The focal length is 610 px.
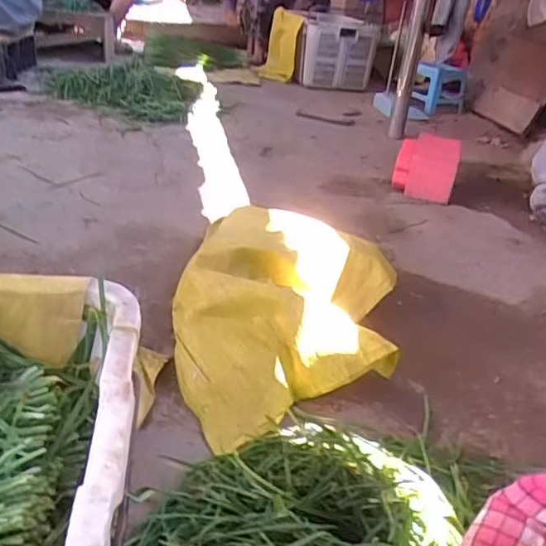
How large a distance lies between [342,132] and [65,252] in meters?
1.169

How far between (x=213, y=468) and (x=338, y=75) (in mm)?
2163

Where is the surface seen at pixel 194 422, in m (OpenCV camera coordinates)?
(-0.129, 0.247, 0.997)

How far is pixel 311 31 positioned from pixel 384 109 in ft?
1.493

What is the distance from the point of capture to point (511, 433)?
1.052 meters

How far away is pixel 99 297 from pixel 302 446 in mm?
394

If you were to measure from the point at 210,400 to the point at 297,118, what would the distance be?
1.635 metres

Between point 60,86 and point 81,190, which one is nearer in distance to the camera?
point 81,190

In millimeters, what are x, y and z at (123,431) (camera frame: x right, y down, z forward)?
(-116, 123, 470)

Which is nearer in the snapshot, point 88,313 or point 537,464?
point 88,313

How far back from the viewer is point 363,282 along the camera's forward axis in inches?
48.99

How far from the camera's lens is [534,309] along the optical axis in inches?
55.51

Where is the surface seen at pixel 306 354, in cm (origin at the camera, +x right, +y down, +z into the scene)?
(5.7, 14.1, 104.9)

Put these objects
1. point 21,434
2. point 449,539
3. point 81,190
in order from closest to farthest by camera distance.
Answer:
point 21,434 < point 449,539 < point 81,190

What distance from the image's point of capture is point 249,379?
1017mm

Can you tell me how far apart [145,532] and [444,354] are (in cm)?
71.0

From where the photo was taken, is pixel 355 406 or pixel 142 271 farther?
pixel 142 271

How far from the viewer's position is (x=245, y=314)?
1.056 metres

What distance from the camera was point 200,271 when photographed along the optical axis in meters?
1.114

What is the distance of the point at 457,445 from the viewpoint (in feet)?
3.309

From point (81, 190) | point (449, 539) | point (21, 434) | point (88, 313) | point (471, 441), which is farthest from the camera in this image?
point (81, 190)

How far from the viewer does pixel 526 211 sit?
6.290 ft

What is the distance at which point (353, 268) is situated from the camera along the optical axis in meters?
1.233
